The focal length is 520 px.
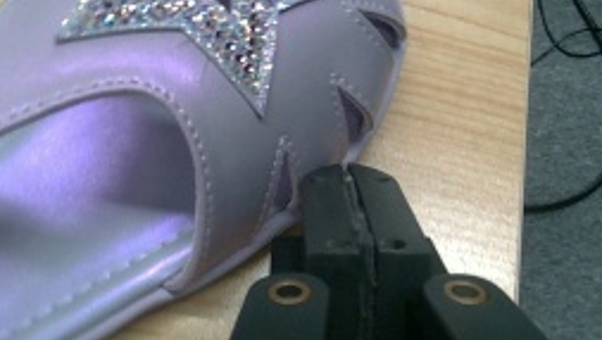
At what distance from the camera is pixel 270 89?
0.284ft

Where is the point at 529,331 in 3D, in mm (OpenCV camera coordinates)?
(28, 20, 62)

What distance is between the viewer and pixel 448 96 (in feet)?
0.440

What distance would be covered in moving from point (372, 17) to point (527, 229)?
74.9cm

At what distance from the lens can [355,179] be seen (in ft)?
0.318

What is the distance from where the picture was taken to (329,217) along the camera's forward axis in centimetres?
8.4

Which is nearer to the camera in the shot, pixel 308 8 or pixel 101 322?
pixel 308 8

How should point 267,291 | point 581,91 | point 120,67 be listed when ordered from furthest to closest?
point 581,91 > point 120,67 > point 267,291

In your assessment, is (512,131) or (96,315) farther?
(512,131)

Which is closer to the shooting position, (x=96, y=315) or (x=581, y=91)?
(x=96, y=315)

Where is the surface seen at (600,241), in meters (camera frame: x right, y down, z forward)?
(0.441, 0.105, 0.756)

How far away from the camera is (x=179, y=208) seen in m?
0.118

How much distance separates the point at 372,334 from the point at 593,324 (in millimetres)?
777

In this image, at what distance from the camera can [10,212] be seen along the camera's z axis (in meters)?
0.116

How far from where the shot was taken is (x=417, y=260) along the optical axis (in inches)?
2.99

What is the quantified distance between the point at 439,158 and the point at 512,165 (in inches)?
0.72

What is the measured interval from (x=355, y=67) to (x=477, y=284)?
0.043 meters

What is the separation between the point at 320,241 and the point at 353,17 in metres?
0.040

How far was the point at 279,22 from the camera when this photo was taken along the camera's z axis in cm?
8.4

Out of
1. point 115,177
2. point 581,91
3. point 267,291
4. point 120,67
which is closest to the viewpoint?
point 267,291

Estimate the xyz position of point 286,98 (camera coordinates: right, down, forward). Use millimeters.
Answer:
(-3, -14, 101)

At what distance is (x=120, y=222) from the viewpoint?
11.7 centimetres
